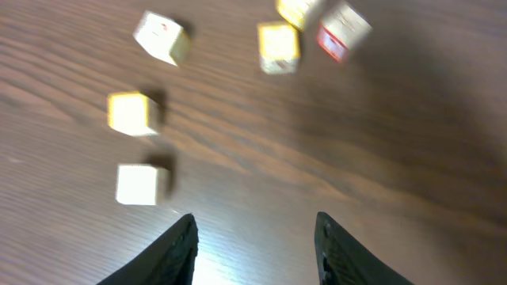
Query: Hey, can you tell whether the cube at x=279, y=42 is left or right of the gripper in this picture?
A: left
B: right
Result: B
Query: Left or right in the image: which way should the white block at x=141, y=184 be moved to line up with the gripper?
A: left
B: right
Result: B
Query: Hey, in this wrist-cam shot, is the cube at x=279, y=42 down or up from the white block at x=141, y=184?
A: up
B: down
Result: A
